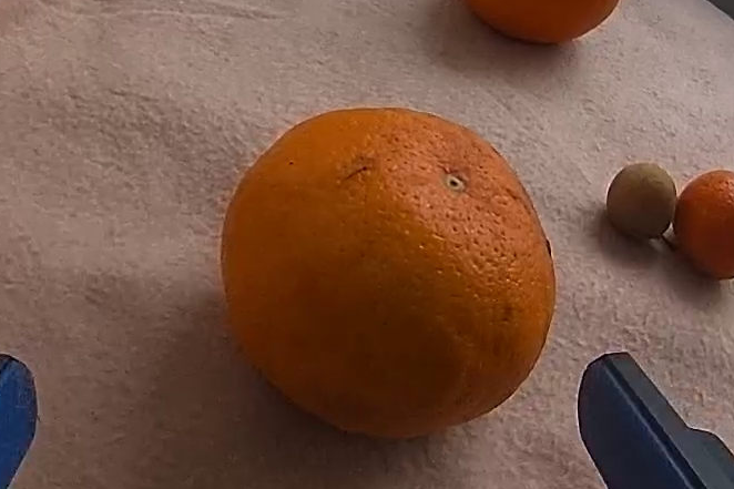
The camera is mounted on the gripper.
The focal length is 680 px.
Could you tell me whether the large orange at (x=385, y=252) would fit into a gap 0.05 metres wide? Yes or no?
=> No
